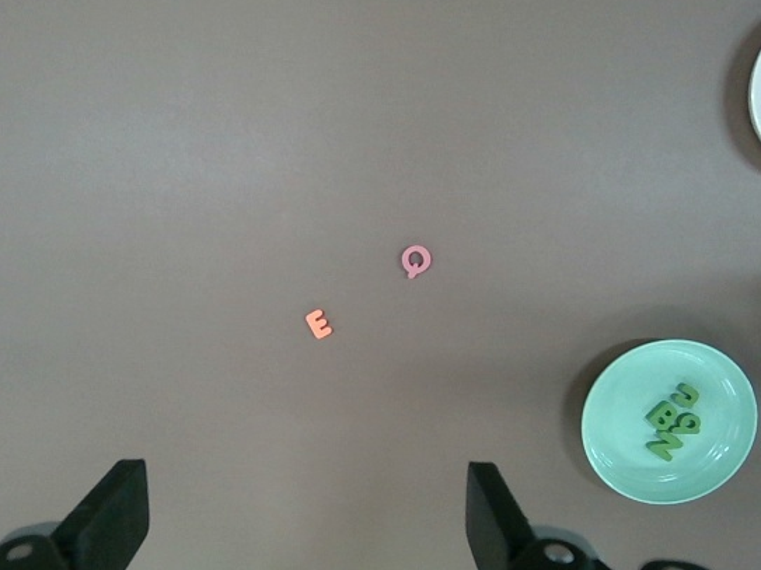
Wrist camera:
How far away does the pale green plate sit from the point where this was shot? Use m. Digits only.
0.638
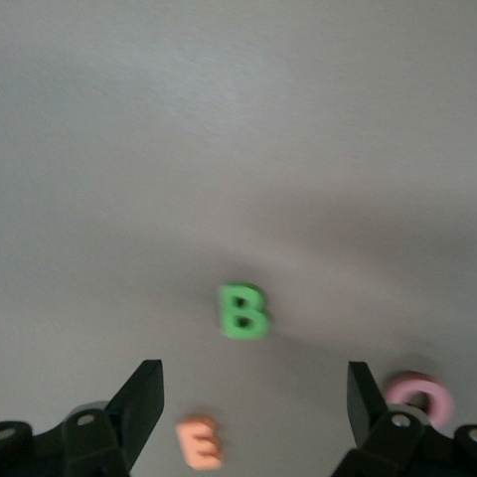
How far away does the green letter sit from the point where this was shot? Use m. Digits only.
0.217
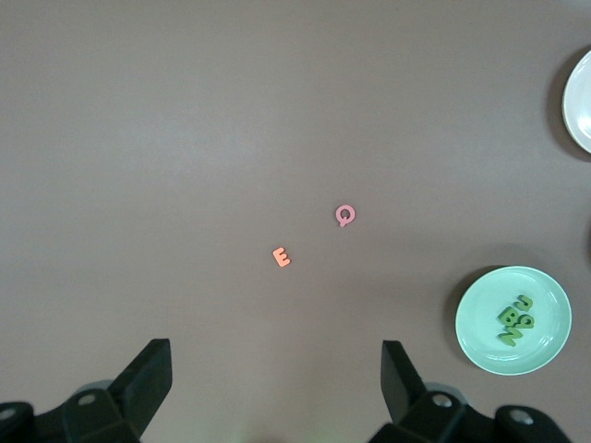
How far away does the pale green plate sit from the point where this was shot? Use m. Digits only.
0.636
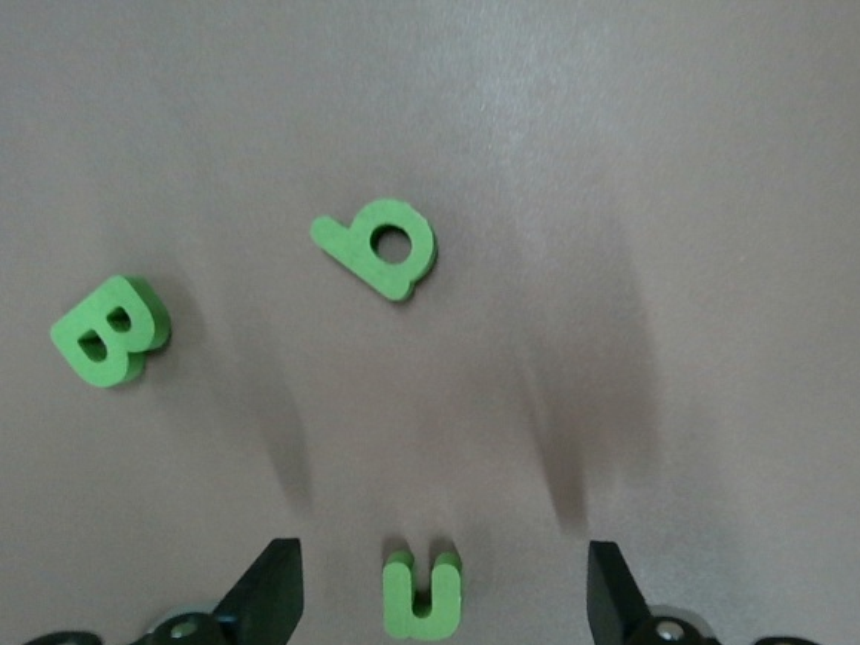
How far away does the green letter @ (104, 335) sit from the point where this was shot? Use m. Digits only.
0.168
